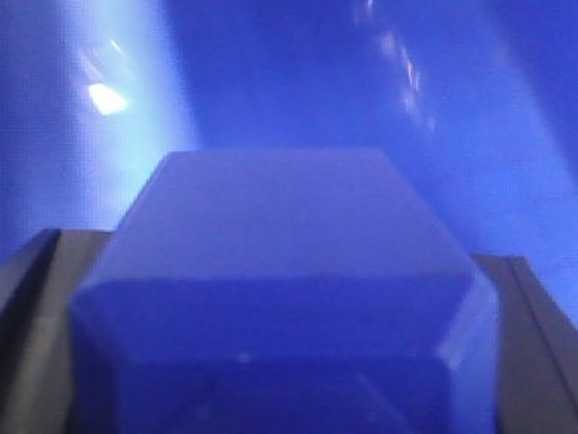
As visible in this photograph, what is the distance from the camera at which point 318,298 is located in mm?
73

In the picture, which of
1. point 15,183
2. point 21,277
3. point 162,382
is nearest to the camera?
point 162,382

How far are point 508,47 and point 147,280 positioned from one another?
1.247 feet

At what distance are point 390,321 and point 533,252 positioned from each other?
1.050 feet

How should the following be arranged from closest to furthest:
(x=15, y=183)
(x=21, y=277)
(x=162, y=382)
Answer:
(x=162, y=382) < (x=21, y=277) < (x=15, y=183)

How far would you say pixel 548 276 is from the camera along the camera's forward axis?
0.366 meters

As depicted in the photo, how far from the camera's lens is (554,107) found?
38.3 centimetres

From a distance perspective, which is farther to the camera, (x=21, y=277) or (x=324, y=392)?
(x=21, y=277)

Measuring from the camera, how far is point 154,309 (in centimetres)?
7.1

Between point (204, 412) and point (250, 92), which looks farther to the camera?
point (250, 92)

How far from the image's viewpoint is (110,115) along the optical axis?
1.308 feet

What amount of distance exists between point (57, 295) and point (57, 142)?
311 mm

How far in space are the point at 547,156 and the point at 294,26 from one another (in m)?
0.156

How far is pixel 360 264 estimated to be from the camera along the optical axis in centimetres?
7.7

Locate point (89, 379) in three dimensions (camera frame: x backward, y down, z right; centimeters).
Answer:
(-7.2, 1.5, -1.9)

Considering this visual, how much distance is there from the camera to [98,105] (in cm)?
40.1

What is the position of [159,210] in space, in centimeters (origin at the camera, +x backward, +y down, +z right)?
(-9.1, -0.1, -1.6)

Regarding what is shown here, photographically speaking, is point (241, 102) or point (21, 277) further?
point (241, 102)

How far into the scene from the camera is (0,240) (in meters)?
0.368

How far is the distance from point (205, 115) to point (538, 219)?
0.179 metres

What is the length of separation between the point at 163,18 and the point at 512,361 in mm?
376

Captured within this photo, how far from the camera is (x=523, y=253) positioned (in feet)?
1.218

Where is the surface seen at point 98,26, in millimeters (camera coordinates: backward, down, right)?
(-422, -111, -111)
